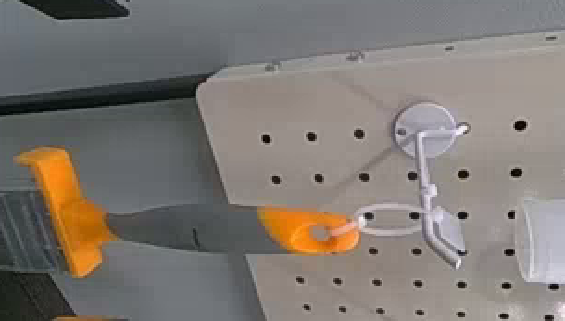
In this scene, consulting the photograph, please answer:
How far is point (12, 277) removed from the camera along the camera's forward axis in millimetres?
417

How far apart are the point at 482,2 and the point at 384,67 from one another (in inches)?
2.44

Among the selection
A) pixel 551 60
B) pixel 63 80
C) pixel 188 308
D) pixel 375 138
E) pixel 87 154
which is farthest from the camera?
pixel 188 308

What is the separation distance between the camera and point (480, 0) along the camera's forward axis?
0.203 metres

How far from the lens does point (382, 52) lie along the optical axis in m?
0.222

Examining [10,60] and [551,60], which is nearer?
[551,60]

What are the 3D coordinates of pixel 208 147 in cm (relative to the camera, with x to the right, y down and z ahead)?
(-5.3, -0.9, 30.3)

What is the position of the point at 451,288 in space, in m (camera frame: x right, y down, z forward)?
(0.116, 0.088, 0.263)

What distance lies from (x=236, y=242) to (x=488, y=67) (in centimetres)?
14.9

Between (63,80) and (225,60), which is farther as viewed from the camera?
(63,80)

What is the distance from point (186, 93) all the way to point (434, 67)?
0.491ft

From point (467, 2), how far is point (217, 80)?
5.72 inches

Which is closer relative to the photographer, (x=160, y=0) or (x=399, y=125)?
(x=399, y=125)

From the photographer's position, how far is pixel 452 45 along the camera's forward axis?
0.683 feet

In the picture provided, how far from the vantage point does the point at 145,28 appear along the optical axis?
26.9cm

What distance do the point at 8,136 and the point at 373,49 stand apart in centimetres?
30.9

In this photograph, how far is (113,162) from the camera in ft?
1.103

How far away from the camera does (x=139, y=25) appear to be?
26.9 cm

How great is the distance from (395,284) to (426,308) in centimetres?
3.2

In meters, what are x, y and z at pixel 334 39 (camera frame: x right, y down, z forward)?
(0.031, -0.070, 0.235)

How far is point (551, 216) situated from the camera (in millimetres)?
128

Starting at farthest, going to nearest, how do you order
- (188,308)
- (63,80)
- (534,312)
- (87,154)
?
(188,308)
(87,154)
(63,80)
(534,312)

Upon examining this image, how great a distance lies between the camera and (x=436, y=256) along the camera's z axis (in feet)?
0.836
